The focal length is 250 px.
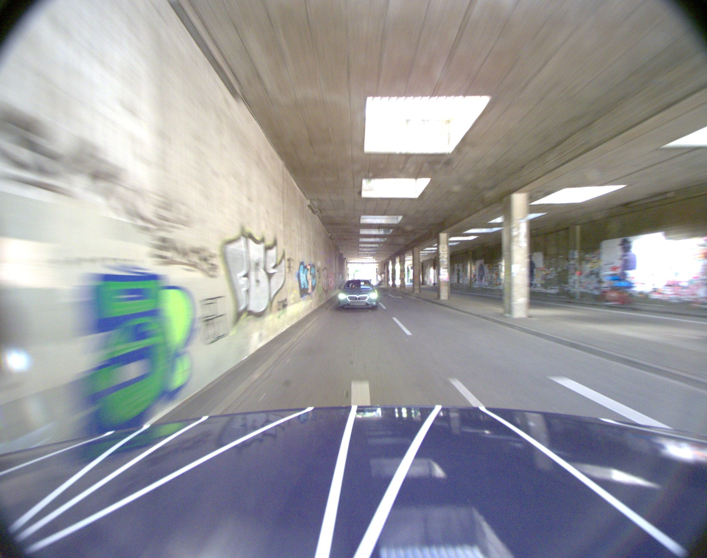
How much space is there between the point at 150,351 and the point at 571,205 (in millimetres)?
15481

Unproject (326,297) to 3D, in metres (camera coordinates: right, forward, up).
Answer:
(-1.89, 16.59, -1.09)

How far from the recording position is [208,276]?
3.55 m

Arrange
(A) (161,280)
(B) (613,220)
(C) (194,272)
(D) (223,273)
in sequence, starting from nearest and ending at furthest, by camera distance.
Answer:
(A) (161,280)
(C) (194,272)
(D) (223,273)
(B) (613,220)

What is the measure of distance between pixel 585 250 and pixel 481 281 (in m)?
12.6

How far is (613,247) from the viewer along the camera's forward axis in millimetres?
12963

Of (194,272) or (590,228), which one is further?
(590,228)

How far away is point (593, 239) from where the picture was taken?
45.9 feet

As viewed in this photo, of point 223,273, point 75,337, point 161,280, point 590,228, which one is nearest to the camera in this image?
point 75,337

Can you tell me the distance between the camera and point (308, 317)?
1023cm

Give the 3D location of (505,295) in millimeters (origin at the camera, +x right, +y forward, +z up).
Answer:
(5094, 8391, -476)

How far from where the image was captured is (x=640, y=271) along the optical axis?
1175 cm

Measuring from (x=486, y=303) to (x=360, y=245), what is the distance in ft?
48.1

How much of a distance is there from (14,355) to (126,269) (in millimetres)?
948

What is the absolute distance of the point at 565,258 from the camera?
52.9ft

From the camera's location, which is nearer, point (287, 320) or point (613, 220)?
point (287, 320)

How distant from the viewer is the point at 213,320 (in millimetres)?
3645

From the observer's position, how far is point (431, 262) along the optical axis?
45635 millimetres

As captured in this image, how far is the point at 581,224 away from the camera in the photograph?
47.7 feet

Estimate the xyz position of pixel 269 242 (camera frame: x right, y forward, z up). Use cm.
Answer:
(-209, 608, 97)

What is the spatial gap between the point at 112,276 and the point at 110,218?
50 cm

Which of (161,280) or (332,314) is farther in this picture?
(332,314)

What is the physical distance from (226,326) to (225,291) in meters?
0.55
